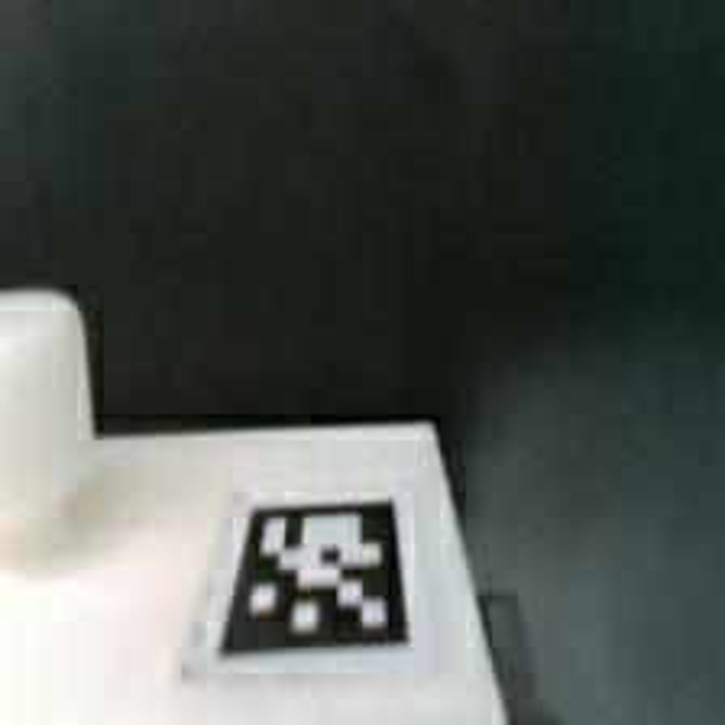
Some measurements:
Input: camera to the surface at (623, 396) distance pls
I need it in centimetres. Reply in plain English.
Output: The surface at (623, 396) is at a depth of 9.7 centimeters.
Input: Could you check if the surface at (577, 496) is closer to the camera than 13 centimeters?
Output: Yes.
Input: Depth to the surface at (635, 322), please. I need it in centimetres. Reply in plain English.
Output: The camera is separated from the surface at (635, 322) by 9.5 centimeters.
